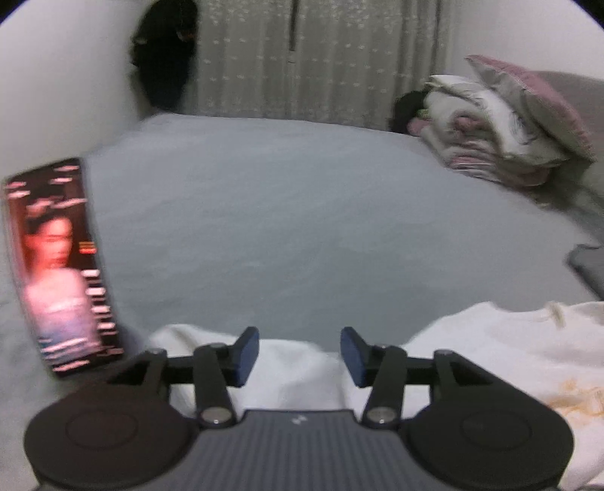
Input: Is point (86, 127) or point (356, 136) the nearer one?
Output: Point (356, 136)
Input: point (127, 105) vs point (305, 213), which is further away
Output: Point (127, 105)
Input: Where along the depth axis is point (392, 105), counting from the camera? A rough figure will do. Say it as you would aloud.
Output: Two hundred four centimetres
